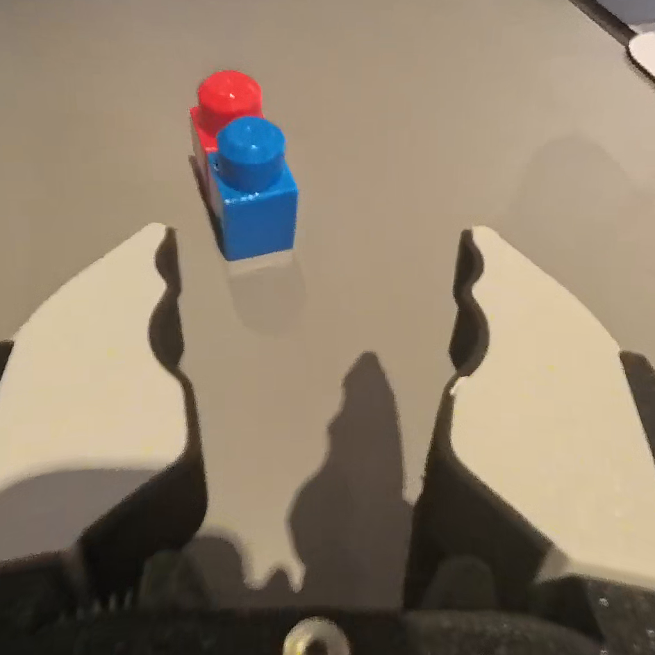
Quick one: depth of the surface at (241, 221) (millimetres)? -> 228 millimetres
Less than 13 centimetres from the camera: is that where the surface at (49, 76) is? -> nope
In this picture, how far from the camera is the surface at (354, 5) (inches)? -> 14.7 inches
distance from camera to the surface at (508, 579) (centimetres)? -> 7.1 centimetres
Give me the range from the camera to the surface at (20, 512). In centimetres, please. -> 6.7 centimetres
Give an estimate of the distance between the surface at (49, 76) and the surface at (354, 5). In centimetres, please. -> 20.9 centimetres
